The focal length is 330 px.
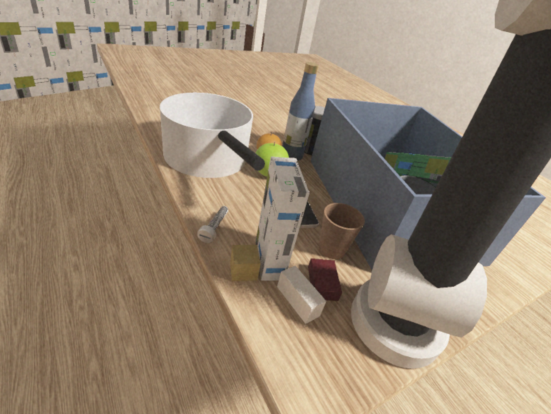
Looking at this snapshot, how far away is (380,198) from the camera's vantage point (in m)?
0.555

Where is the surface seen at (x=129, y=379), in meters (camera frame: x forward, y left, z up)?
(1.169, 0.516, -0.608)

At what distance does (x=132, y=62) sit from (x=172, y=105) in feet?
2.065

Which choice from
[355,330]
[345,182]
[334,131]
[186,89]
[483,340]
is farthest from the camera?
[483,340]

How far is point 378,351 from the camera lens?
44.6 cm

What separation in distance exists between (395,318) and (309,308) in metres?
0.115

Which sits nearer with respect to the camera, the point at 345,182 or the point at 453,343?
the point at 453,343

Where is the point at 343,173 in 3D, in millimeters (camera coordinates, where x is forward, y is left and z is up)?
(686, -142, 69)

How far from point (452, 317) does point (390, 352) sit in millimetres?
95

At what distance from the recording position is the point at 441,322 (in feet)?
1.312

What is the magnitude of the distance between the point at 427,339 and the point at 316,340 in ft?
0.495

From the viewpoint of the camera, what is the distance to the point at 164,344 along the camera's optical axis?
1.287m

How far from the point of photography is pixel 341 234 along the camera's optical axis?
541 millimetres

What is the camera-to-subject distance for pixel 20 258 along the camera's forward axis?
148.4cm

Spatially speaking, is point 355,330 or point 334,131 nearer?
point 355,330

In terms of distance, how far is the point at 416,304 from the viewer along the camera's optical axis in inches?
15.60

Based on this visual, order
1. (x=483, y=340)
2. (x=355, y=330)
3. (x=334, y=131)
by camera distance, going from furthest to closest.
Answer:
(x=483, y=340), (x=334, y=131), (x=355, y=330)

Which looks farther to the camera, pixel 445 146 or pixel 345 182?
pixel 445 146

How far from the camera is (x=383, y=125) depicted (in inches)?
32.86

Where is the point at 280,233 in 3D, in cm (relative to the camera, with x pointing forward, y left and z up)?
(46.4, -0.7, -3.8)

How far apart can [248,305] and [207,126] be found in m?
0.527

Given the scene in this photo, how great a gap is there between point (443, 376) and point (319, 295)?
1251 millimetres

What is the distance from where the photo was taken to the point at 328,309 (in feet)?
1.645
